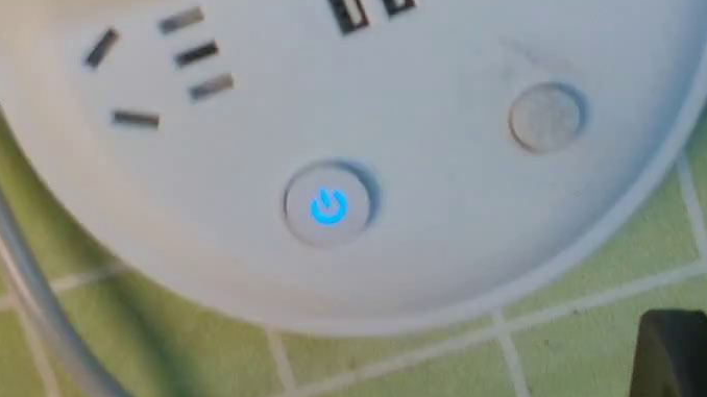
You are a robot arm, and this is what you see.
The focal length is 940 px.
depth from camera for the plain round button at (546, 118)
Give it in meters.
0.170 meters

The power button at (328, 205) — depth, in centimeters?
16.9 centimeters

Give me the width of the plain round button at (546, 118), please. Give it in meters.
0.014 meters

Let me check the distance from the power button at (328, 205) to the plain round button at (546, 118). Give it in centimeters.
4.2 centimeters

